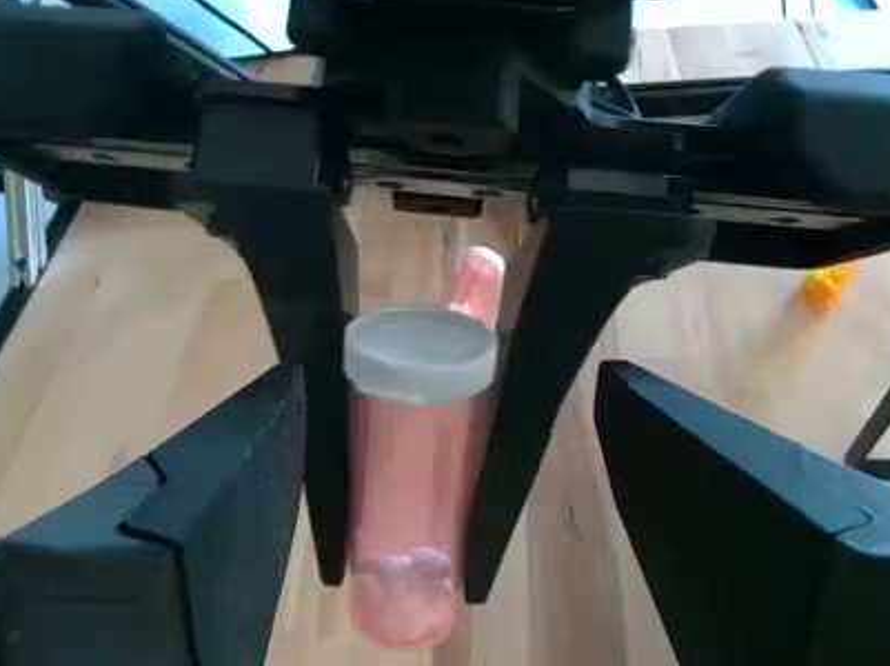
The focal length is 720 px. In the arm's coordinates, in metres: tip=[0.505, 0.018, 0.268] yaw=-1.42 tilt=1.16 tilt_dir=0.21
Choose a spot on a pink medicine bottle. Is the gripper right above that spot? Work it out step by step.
Pink medicine bottle: at (413, 478)
Going straight down, the gripper lands at: (483, 538)
Offset right in the picture ~ -0.012 m
Offset up in the picture ~ 0.006 m
Picture right, in the arm's axes = (cos(yaw), sin(yaw)) = (cos(-1.42), sin(-1.42)) = (0.150, -0.989)
Picture up, in the arm's axes = (-sin(yaw), cos(yaw)) = (0.989, 0.150)
Move = offset right * picture right + offset up * picture up = -0.012 * (0.150, -0.989) + 0.006 * (0.989, 0.150) = (0.004, 0.013) m
Goal = tip + move = (0.505, 0.018) + (0.004, 0.013) = (0.509, 0.031) m
Distance to move = sqrt(0.004**2 + 0.013**2) = 0.014 m
Lined up (within 0.02 m)? 0.014 < 0.02, so yes
